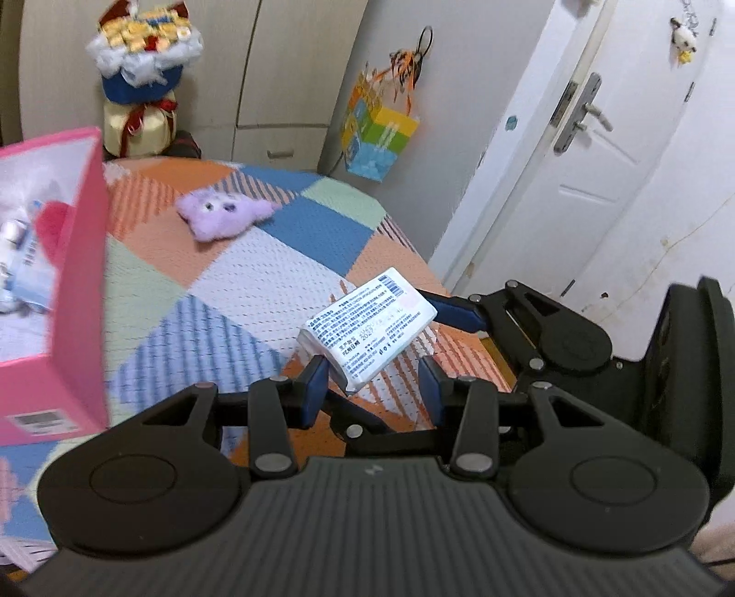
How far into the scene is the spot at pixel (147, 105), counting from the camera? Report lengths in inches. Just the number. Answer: 22.6
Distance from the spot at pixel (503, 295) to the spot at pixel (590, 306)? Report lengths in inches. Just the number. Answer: 59.4
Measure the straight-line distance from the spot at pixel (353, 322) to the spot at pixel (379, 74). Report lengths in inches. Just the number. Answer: 33.6
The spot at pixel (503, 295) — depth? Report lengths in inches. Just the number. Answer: 8.0
